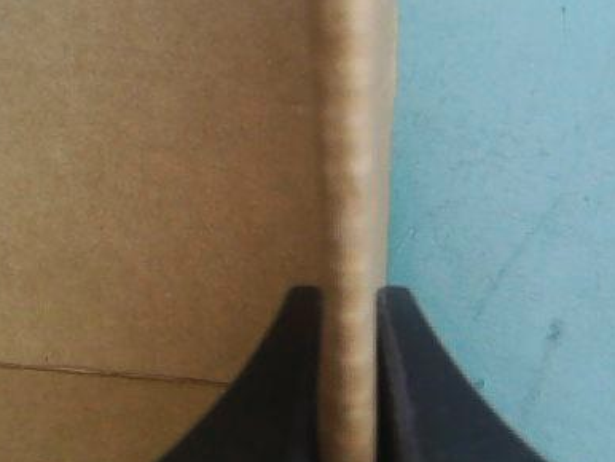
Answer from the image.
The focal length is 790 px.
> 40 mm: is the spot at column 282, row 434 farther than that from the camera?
Yes.
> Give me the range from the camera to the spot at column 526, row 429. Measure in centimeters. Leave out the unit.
33.0
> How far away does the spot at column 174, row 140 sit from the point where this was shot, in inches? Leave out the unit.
6.7
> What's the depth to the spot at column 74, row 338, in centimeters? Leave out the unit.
18.9
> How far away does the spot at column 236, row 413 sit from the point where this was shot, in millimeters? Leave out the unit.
86
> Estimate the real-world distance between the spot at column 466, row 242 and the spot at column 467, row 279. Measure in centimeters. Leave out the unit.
1.6
